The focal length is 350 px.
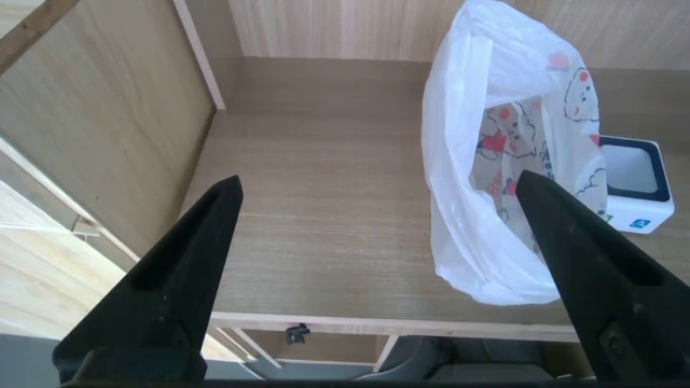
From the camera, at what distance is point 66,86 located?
0.306 m

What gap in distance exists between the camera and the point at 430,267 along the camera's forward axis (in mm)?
431

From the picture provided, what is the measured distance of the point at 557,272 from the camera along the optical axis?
0.104 m

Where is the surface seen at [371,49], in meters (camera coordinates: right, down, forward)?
(0.055, -0.269, 0.629)

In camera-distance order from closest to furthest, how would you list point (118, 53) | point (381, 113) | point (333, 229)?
1. point (118, 53)
2. point (333, 229)
3. point (381, 113)

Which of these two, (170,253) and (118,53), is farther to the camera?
(118,53)

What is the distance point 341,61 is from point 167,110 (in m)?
0.322

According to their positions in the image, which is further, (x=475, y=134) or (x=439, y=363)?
(x=439, y=363)

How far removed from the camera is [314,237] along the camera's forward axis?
1.484ft

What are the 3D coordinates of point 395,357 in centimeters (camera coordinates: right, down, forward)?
(15.6, 43.5, 101.6)

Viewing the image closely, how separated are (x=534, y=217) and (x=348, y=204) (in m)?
0.367

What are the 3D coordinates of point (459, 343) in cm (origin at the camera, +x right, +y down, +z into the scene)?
(34.6, 40.5, 103.8)

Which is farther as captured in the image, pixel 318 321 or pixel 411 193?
pixel 411 193

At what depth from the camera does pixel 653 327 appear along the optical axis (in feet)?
0.229

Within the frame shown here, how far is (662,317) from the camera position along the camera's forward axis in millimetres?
70

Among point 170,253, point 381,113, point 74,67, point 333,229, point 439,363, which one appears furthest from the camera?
point 439,363

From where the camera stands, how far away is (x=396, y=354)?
3.351 feet

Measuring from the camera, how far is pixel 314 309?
40.3 cm

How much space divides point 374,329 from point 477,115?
0.261 metres

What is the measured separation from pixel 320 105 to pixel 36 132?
38.2cm

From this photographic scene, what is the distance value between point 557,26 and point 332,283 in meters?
0.557

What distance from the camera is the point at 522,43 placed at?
0.453m

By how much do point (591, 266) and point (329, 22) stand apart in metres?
0.599
